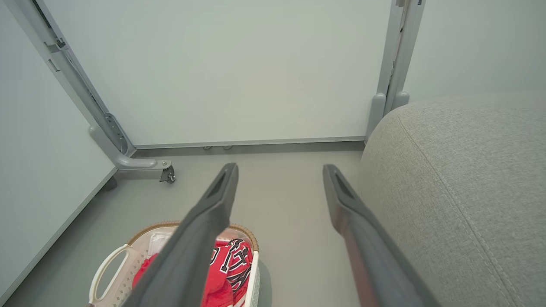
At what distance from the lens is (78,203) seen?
0.641 metres

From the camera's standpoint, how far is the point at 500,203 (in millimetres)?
210

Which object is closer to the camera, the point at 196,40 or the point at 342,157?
the point at 196,40

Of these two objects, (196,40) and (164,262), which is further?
(196,40)

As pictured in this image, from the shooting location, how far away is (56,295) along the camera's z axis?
0.523 metres

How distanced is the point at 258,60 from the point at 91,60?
54.7 cm

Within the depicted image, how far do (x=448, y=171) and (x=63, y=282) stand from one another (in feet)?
2.981

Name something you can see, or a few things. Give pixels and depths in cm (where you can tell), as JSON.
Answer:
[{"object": "basket", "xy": [108, 268]}, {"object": "clothing", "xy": [225, 274], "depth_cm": 34.6}, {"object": "seat", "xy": [463, 188], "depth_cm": 24.0}]

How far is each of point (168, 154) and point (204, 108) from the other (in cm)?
34.7

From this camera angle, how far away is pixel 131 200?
0.756 metres

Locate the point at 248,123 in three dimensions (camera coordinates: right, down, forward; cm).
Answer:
(-8.9, -10.8, 76.5)

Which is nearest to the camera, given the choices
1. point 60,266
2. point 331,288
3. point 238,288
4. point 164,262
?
point 164,262

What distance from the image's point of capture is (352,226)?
0.247ft

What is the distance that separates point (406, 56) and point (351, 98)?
7.13 inches

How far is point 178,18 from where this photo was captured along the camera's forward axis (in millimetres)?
567

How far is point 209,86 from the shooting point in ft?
2.258

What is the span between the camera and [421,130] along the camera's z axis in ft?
1.090

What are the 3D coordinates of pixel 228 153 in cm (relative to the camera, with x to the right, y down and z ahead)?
(-18.7, 0.2, 89.6)
